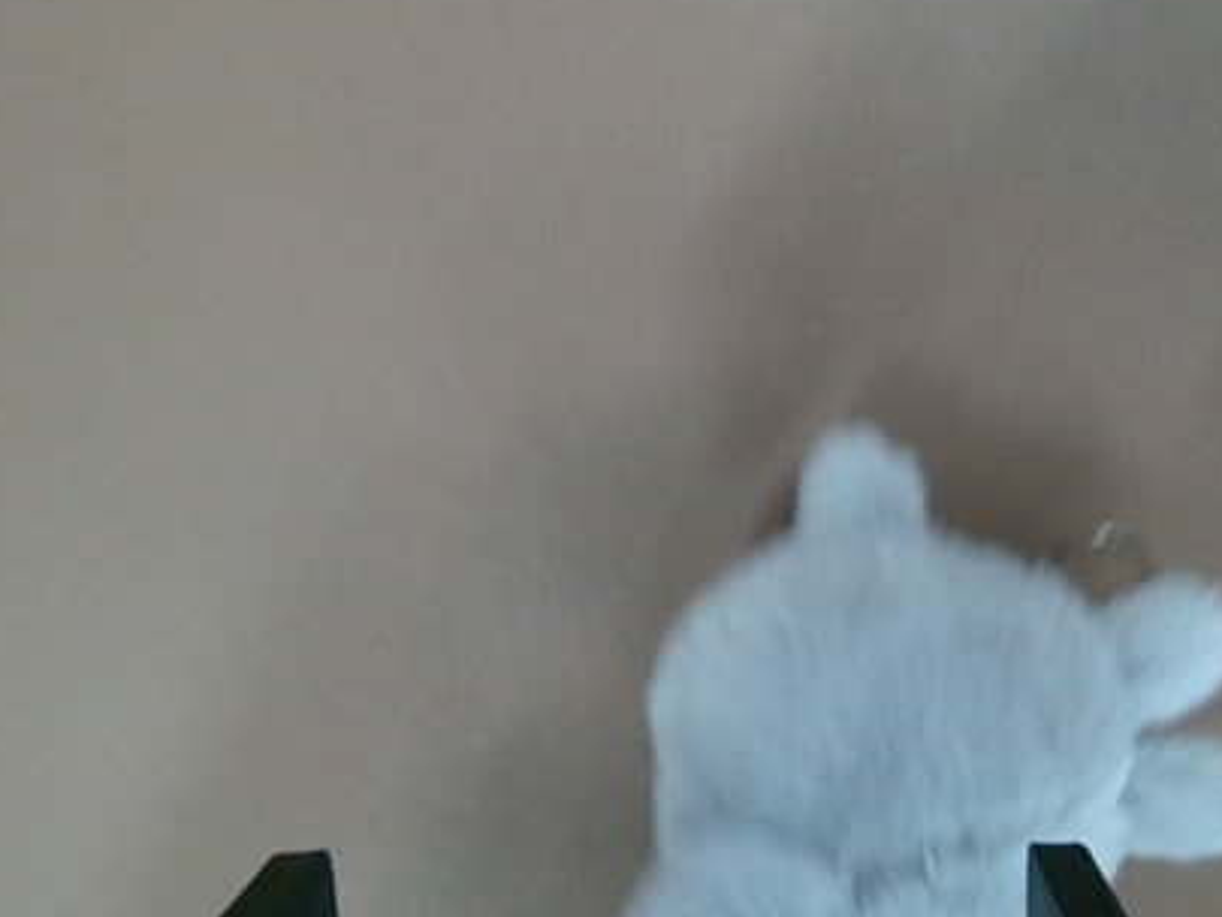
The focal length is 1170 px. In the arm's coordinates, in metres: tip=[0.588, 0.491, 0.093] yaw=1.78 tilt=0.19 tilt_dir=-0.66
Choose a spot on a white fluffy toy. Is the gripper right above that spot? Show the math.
White fluffy toy: at (921, 770)
Going straight down, the gripper lands at: (729, 733)
Gap right in the image ≈ 0.033 m
Gap up in the image ≈ -0.003 m
Image right, in the arm's axes = (cos(yaw), sin(yaw)) = (cos(1.78), sin(1.78)) = (-0.208, 0.978)
Image up, in the arm's axes = (-sin(yaw), cos(yaw)) = (-0.978, -0.208)
Move = gap right × image right + gap up × image up = 0.033 × (-0.208, 0.978) + (-0.003) × (-0.978, -0.208) = (-0.004, 0.033) m
New position = tip + move = (0.588, 0.491) + (-0.004, 0.033) = (0.584, 0.524) m
Length of the move = √((-0.004)² + 0.033²) = 0.033 m
Lined up (within 0.02 m)? 0.033 ≥ 0.02, so no
